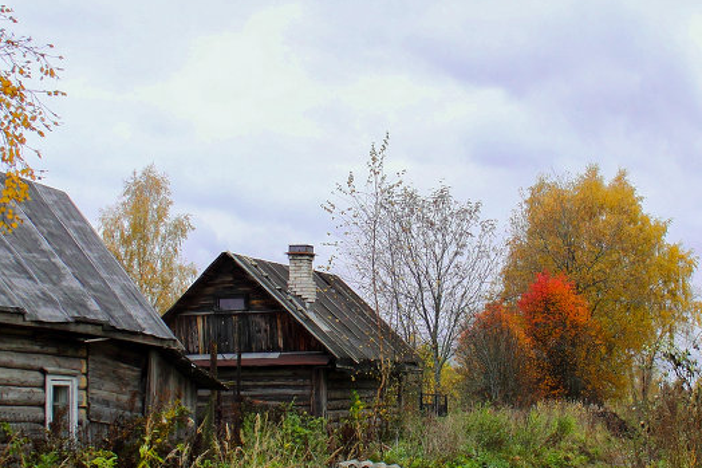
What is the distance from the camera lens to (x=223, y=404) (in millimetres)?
20970

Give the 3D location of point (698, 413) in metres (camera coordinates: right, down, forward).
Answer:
(3.37, 1.75, 8.23)

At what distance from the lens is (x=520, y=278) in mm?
35644

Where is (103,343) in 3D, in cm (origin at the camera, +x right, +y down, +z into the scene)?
(-389, 177, 1473)

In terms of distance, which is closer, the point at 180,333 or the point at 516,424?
the point at 516,424

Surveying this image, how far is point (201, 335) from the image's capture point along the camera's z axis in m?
23.7

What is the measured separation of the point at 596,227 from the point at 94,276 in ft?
77.4

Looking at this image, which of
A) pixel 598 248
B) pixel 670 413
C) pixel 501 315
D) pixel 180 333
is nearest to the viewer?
pixel 670 413

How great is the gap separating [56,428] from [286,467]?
2925 millimetres

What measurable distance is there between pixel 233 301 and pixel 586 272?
16482mm

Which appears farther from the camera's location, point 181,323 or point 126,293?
point 181,323

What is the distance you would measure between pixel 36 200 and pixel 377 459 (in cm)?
771

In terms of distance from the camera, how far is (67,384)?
1381cm

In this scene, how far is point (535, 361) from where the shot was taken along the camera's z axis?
101ft

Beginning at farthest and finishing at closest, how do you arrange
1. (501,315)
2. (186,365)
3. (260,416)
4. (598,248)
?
(598,248) → (501,315) → (186,365) → (260,416)

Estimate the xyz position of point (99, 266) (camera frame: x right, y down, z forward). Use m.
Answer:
(-4.36, 0.58, 16.27)

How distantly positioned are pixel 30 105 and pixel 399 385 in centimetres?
1247

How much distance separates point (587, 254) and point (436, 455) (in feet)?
67.7

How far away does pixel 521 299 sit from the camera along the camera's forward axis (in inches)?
1250

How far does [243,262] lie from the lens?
23.2 m

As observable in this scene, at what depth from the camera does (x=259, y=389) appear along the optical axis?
22385mm

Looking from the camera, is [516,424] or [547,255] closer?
[516,424]

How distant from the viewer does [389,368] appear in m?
17.4
